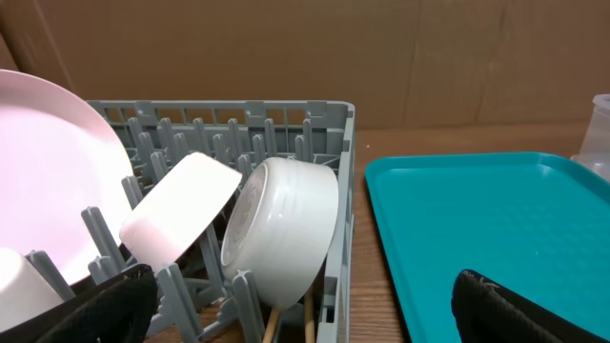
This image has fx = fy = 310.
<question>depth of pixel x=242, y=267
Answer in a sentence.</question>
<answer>The depth of pixel x=242, y=267 is 19.7 cm.</answer>
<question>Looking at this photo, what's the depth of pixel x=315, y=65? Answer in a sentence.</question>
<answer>The image puts pixel x=315, y=65 at a depth of 56.0 cm.</answer>
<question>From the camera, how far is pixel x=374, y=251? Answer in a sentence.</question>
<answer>In this image, the depth of pixel x=374, y=251 is roughly 33.2 cm.</answer>
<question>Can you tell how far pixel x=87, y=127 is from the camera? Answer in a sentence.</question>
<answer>The scene depth at pixel x=87, y=127 is 32.3 cm.</answer>
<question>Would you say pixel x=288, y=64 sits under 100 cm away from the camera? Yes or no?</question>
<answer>yes</answer>
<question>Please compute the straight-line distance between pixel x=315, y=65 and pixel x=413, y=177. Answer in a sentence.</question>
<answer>Between pixel x=315, y=65 and pixel x=413, y=177, the distance is 26.8 cm.</answer>
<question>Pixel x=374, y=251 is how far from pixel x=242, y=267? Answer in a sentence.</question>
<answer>A string stretched from pixel x=242, y=267 to pixel x=374, y=251 would measure 17.7 cm.</answer>
